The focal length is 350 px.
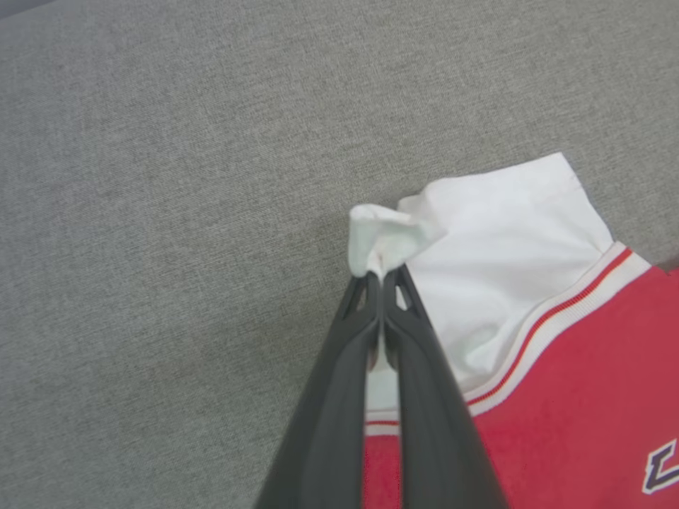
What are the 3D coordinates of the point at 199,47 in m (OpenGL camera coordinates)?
(-0.064, 0.096, -0.159)

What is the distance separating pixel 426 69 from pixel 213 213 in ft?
0.386

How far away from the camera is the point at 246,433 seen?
14.9 cm

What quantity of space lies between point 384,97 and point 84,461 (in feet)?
0.668

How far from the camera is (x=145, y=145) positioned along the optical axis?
155 mm

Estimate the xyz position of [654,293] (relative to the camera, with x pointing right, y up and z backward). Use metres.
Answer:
(0.152, -0.019, -0.151)

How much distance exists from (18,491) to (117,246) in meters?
0.113

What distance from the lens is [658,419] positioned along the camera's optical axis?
5.97 inches

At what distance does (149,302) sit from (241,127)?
0.085 metres

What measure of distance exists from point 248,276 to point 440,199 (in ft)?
0.287

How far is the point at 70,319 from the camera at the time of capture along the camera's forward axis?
0.496 ft

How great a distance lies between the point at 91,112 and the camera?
0.516 feet

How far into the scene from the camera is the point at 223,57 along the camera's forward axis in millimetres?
158

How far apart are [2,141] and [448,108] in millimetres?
202

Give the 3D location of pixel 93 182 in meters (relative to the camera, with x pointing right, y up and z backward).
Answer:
(-0.106, 0.031, -0.154)

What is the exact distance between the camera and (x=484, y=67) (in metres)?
0.156

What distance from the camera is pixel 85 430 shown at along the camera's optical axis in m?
0.150

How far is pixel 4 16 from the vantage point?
167mm
